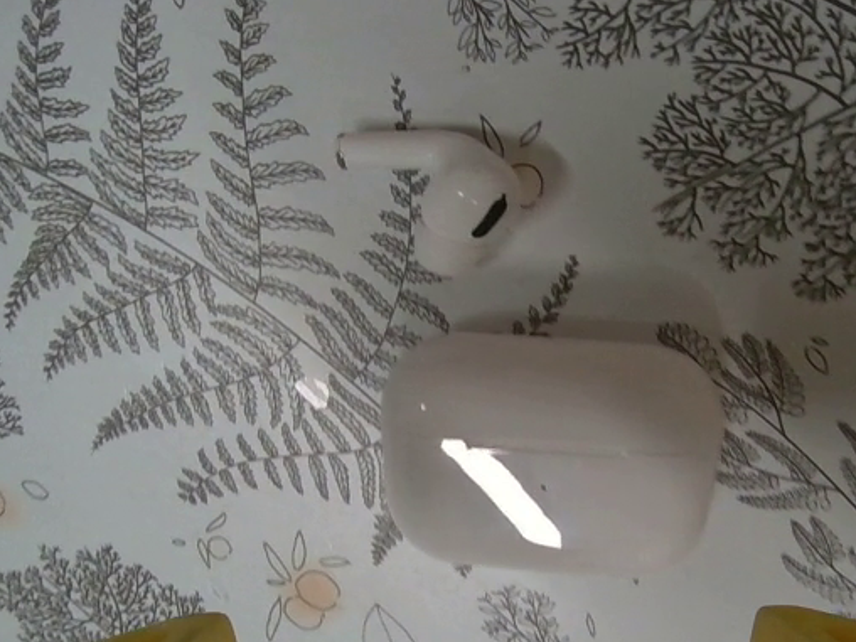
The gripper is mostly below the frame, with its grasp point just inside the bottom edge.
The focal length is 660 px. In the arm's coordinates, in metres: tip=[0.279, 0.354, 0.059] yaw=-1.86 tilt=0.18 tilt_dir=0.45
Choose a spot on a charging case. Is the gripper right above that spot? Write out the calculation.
Charging case: pixel (550, 449)
Where the gripper would land: (510, 545)
Gap right in the image ≈ 0.008 m
Gap up in the image ≈ 0.020 m
Image right, in the arm's axes = (cos(yaw), sin(yaw)) = (cos(-1.86), sin(-1.86)) = (-0.285, -0.958)
Image up, in the arm's axes = (-sin(yaw), cos(yaw)) = (0.958, -0.285)
Move = gap right × image right + gap up × image up = 0.008 × (-0.285, -0.958) + 0.020 × (0.958, -0.285) = (0.017, -0.013) m
Target = tip + move = (0.279, 0.354) + (0.017, -0.013) = (0.296, 0.341) m
Distance to move = √(0.017² + (-0.013)²) = 0.021 m
Lined up (within 0.02 m)? 0.021 ≥ 0.02, so no
